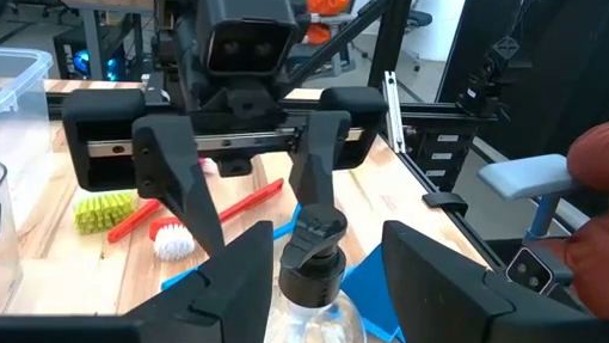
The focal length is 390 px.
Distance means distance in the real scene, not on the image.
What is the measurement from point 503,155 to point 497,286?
2719 mm

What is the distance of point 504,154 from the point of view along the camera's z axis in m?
2.483

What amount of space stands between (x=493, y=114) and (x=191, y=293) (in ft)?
2.730

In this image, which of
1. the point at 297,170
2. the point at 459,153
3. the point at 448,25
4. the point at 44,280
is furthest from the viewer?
the point at 448,25

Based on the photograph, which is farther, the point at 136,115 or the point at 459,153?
the point at 459,153

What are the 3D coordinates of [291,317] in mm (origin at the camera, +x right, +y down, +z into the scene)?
(-6, 71, 187)

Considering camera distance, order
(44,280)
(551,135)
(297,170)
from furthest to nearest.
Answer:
1. (551,135)
2. (44,280)
3. (297,170)

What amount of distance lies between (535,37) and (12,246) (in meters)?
0.809

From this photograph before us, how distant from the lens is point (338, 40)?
642mm

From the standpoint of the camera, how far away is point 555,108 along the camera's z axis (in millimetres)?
2147

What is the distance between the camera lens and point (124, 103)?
0.647 ft

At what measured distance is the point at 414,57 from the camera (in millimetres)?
3684

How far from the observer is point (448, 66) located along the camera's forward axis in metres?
2.834

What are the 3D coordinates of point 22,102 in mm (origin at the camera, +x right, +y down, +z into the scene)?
(-284, -70, 379)

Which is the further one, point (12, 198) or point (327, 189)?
point (12, 198)

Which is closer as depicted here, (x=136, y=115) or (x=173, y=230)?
(x=136, y=115)

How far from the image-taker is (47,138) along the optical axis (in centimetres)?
47.3

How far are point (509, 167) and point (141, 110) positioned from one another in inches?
28.57

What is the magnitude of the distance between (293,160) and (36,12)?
4.496 meters

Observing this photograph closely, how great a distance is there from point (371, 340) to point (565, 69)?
230.0cm

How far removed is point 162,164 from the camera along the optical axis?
0.194 metres

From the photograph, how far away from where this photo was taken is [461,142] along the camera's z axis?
0.790 m

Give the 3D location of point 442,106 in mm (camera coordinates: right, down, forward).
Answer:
(280, -131, 793)
